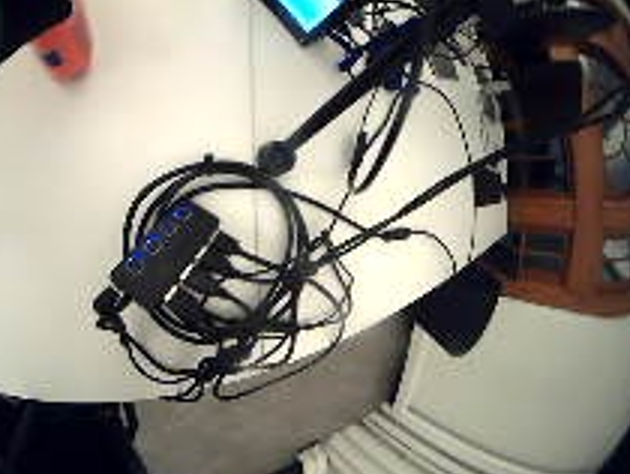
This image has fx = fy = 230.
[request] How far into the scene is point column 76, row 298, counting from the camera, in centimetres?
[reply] 12 centimeters.
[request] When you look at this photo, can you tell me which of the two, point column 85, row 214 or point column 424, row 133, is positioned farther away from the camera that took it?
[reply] Point column 424, row 133.
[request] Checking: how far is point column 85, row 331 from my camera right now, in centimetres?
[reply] 13 centimeters.
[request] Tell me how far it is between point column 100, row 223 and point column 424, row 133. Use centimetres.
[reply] 44 centimeters.
